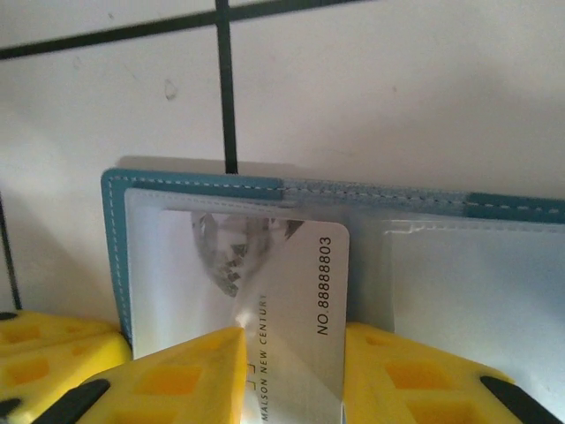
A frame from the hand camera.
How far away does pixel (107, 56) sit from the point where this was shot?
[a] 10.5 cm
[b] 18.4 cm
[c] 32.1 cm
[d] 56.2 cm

a

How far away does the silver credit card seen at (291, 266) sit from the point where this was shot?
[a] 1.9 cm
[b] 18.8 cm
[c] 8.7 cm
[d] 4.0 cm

c

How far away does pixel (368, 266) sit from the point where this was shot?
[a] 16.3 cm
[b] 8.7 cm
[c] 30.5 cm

b

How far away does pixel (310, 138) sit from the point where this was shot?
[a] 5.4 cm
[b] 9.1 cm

b

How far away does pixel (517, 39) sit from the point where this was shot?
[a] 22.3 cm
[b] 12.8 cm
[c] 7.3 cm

c

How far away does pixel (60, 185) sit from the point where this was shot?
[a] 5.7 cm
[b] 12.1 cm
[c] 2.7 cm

b

